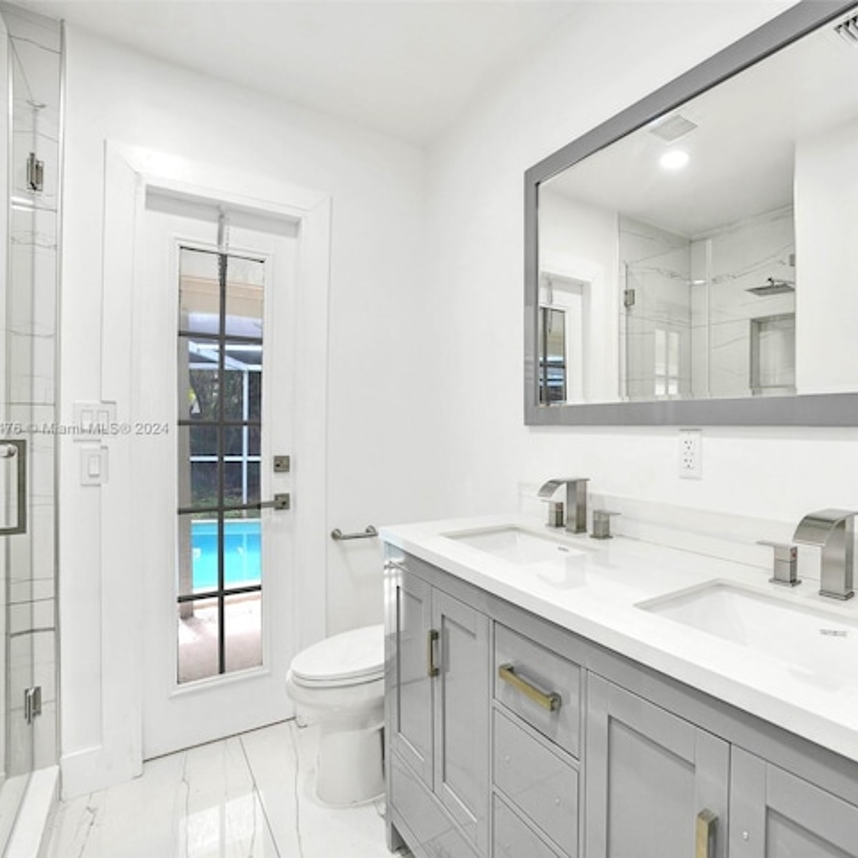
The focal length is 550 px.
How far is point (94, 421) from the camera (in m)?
1.890
